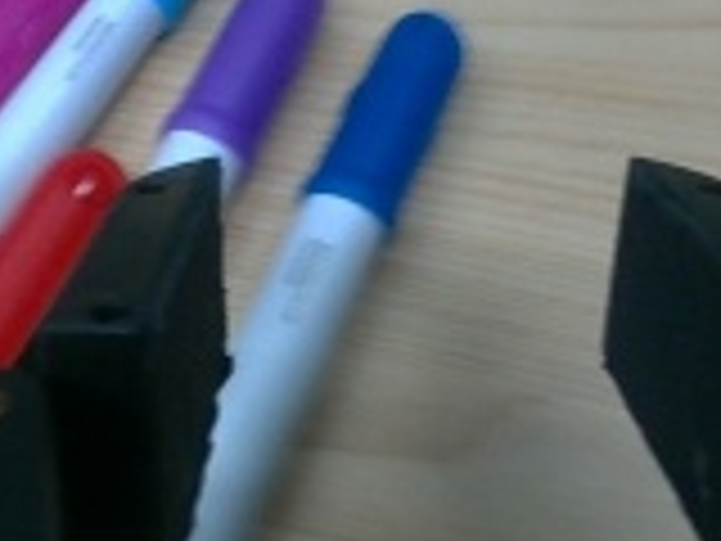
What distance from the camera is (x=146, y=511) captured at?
0.077 m

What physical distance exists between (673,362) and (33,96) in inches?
4.86

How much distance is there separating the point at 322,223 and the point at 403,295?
20 millimetres

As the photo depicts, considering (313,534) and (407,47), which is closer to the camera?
(313,534)

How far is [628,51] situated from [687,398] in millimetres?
120

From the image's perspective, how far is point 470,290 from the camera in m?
0.166

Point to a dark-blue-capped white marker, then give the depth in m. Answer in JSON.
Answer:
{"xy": [326, 250], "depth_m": 0.154}

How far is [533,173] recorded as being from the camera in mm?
178

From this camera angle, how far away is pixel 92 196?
16.0cm

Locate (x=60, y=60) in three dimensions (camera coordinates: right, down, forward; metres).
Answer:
(-0.054, -0.038, 0.174)

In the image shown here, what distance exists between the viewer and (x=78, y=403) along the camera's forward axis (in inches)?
2.89

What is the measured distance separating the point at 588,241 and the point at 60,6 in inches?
4.21

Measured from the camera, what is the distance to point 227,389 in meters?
0.143

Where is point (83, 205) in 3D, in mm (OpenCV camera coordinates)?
(-45, -11, 159)

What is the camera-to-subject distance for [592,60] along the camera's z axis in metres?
0.191

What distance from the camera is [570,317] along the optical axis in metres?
0.164

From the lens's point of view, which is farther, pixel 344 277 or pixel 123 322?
pixel 344 277

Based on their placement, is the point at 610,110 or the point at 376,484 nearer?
the point at 376,484
